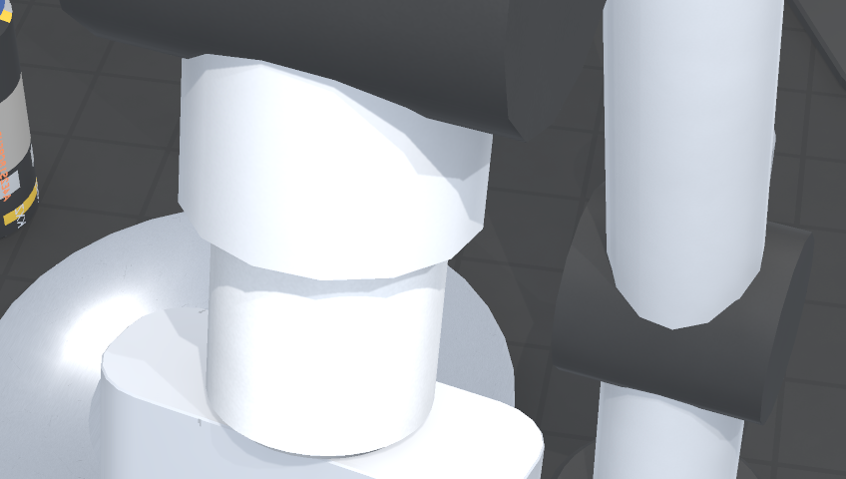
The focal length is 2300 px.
- distance the spot at pixel [146, 293] and the spot at pixel [749, 472]
Answer in cm.
- Approximately 32.5 cm.
- camera to the spot at pixel [0, 357] distance pls
Answer in cm.
- Approximately 112.4 cm.
- Less than 200 cm between the lens and the spot at pixel [585, 398]?
- Yes.
- Is the spot at pixel [71, 307] out past 200 cm from the camera?
- No.
- Please estimate how far the spot at pixel [71, 307] lies from the spot at pixel [585, 398]. Answer in cm.
- Approximately 26.2 cm.
- Where along the depth axis is the spot at pixel [42, 460], counting from the camera? Answer in cm.
- Approximately 108.5 cm.
- Checking: how far is the spot at pixel [103, 312] from my camera right now? Answer in cm.
- Approximately 116.1 cm.
- What distance is the spot at pixel [146, 293] from the camera at? Answer in cm.
- Approximately 117.2 cm.
